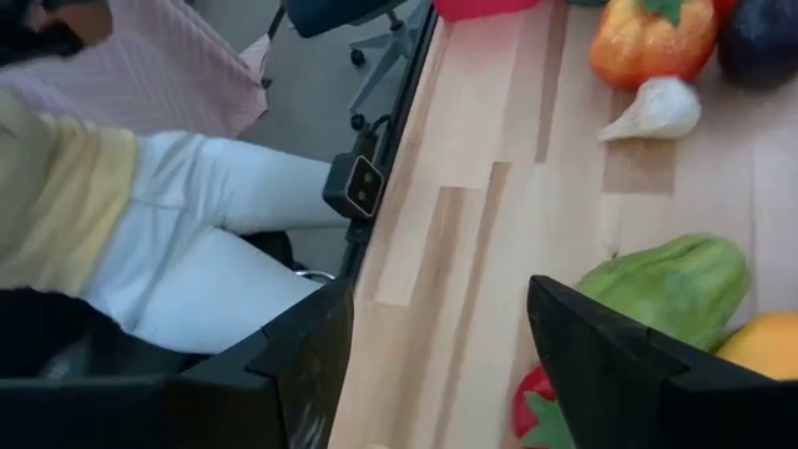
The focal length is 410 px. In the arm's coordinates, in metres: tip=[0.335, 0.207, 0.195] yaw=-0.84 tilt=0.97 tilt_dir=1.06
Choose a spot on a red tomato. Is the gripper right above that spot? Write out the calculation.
Red tomato: at (536, 382)
Spot straight below the gripper: (533, 382)
Gap right in the picture: about 0.001 m
Gap up in the picture: about 0.000 m
Picture right, in the arm's axes = (cos(yaw), sin(yaw)) = (cos(-0.84), sin(-0.84)) = (0.667, -0.745)
Picture up, in the arm's axes = (-sin(yaw), cos(yaw)) = (0.745, 0.667)
Move = gap right * picture right + gap up * picture up = 0.001 * (0.667, -0.745) + 0.000 * (0.745, 0.667) = (0.001, -0.001) m
Goal = tip + move = (0.335, 0.207) + (0.001, -0.001) = (0.336, 0.206) m
Distance to move = sqrt(0.001^2 + (-0.001)^2) = 0.001 m
Lined up (within 0.02 m)? 0.001 < 0.02, so yes
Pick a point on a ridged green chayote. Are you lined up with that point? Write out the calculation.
Ridged green chayote: at (677, 286)
Spot straight below the gripper: (533, 382)
Gap right in the picture: about 0.081 m
Gap up in the picture: about 0.043 m
Picture right, in the arm's axes = (cos(yaw), sin(yaw)) = (cos(-0.84), sin(-0.84)) = (0.667, -0.745)
Picture up, in the arm's axes = (-sin(yaw), cos(yaw)) = (0.745, 0.667)
Move = gap right * picture right + gap up * picture up = 0.081 * (0.667, -0.745) + 0.043 * (0.745, 0.667) = (0.086, -0.032) m
Goal = tip + move = (0.335, 0.207) + (0.086, -0.032) = (0.421, 0.175) m
Distance to move = sqrt(0.086^2 + (-0.032)^2) = 0.092 m
Lined up (within 0.02 m)? 0.092 >= 0.02, so no
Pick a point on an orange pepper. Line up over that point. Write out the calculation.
Orange pepper: at (644, 49)
Spot straight below the gripper: (533, 382)
Gap right in the picture: about 0.111 m
Gap up in the picture: about 0.211 m
Picture right, in the arm's axes = (cos(yaw), sin(yaw)) = (cos(-0.84), sin(-0.84)) = (0.667, -0.745)
Picture up, in the arm's axes = (-sin(yaw), cos(yaw)) = (0.745, 0.667)
Move = gap right * picture right + gap up * picture up = 0.111 * (0.667, -0.745) + 0.211 * (0.745, 0.667) = (0.231, 0.058) m
Goal = tip + move = (0.335, 0.207) + (0.231, 0.058) = (0.566, 0.265) m
Distance to move = sqrt(0.231^2 + 0.058^2) = 0.238 m
Lined up before the move (within 0.02 m)? 0.238 >= 0.02, so no
